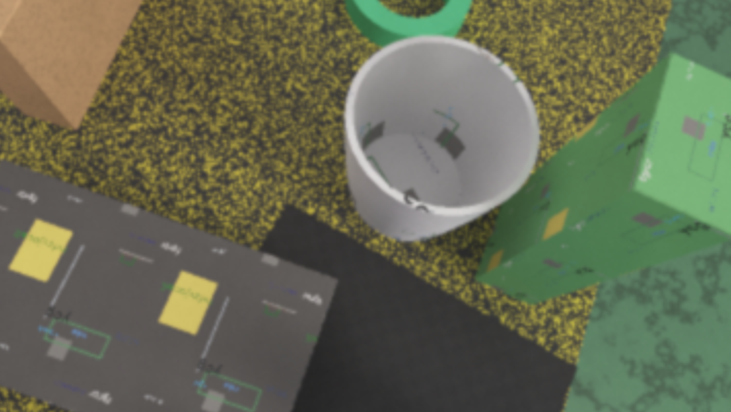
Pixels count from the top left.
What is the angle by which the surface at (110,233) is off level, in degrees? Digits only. 0
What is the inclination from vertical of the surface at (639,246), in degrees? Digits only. 0
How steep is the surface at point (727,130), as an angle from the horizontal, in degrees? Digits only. 0
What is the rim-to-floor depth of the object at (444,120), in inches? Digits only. 4
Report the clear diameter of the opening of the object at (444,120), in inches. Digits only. 5
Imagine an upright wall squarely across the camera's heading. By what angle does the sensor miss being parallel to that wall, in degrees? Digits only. 68
